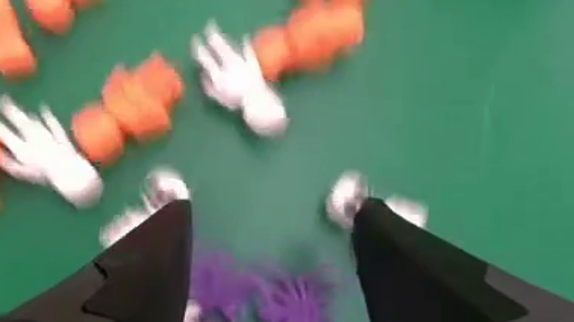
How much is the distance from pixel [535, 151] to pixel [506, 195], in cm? That's roughly 1.9 cm.
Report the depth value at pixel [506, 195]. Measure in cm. It's about 15.5 cm away.
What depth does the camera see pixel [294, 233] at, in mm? Pixel [294, 233] sits about 139 mm away.
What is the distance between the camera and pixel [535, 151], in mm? The depth is 162 mm.
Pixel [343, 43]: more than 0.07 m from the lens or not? Yes.
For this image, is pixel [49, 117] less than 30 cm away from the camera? Yes.
